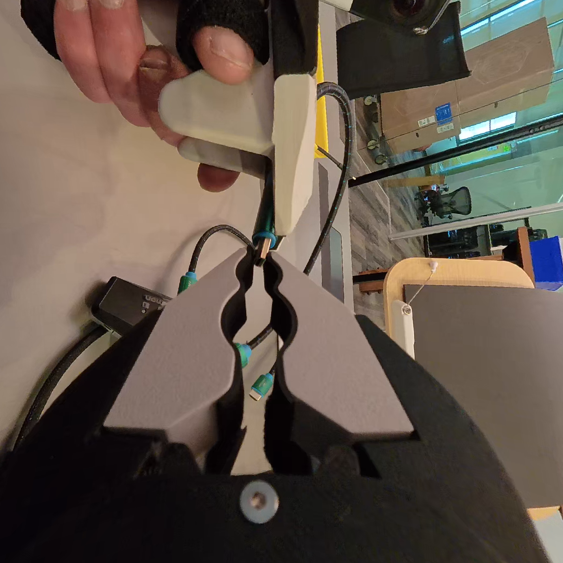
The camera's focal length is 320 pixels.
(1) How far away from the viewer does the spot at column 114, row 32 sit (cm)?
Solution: 12.7 cm
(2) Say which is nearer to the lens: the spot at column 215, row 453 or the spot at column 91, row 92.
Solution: The spot at column 91, row 92
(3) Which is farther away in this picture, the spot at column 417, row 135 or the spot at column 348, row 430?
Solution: The spot at column 417, row 135
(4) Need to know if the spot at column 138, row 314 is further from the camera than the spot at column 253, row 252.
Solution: Yes
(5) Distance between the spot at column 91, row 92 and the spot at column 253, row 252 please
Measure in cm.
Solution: 11.5 cm
